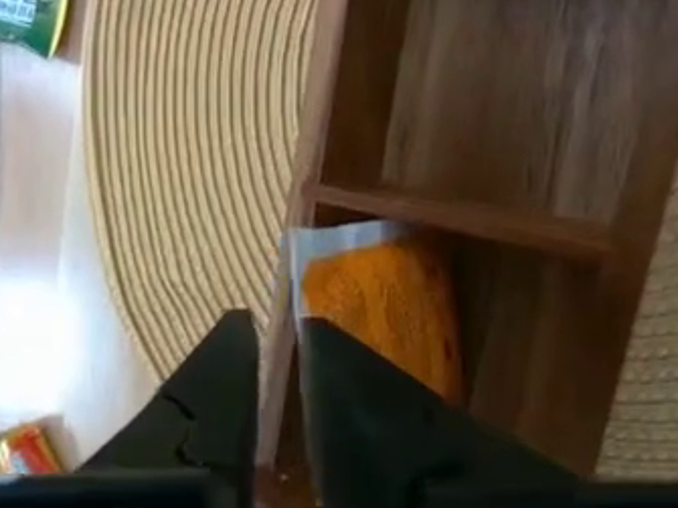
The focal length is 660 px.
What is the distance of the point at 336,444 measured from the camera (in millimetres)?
85

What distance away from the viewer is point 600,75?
17.3cm

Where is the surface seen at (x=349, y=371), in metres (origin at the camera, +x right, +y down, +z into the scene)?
(0.001, 0.015, 0.085)

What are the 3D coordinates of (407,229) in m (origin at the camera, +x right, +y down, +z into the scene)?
(0.015, -0.006, 0.160)

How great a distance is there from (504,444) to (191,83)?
196 millimetres

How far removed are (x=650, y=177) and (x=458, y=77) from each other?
66 millimetres

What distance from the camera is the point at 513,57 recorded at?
180 millimetres

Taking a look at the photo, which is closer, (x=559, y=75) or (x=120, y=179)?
(x=559, y=75)

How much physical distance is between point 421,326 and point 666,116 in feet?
0.214

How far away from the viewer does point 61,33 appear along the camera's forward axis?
258 mm

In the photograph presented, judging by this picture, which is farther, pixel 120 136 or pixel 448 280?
pixel 120 136

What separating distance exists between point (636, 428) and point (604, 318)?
0.206ft

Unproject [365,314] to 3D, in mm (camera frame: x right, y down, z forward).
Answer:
(5, 13, 148)

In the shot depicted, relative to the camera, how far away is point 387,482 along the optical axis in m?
0.068

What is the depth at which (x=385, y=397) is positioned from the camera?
7.8 centimetres

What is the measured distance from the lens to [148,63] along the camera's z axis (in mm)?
242

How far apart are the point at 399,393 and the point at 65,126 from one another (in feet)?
0.777

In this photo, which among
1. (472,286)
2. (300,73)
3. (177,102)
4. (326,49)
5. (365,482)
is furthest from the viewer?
(177,102)

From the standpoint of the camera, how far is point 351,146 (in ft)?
0.571

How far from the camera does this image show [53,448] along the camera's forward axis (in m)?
0.292

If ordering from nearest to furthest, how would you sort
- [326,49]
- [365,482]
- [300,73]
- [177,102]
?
[365,482] → [326,49] → [300,73] → [177,102]

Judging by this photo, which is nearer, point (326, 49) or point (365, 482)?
point (365, 482)

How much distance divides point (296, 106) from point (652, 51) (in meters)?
0.100
